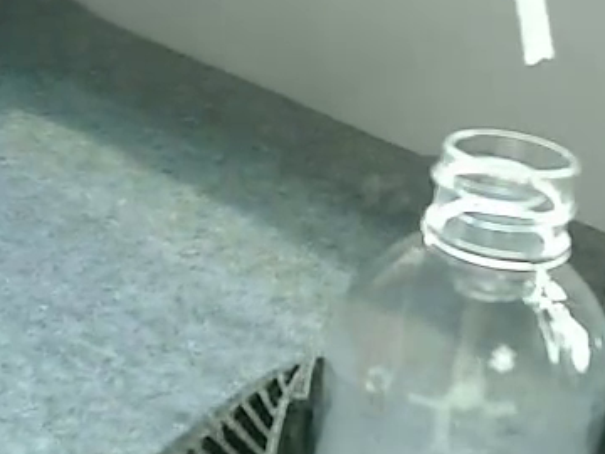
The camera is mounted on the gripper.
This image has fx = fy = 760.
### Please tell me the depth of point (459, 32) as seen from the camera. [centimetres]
49.6

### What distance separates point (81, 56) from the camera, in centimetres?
62.6

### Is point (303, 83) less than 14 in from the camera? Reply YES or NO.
NO

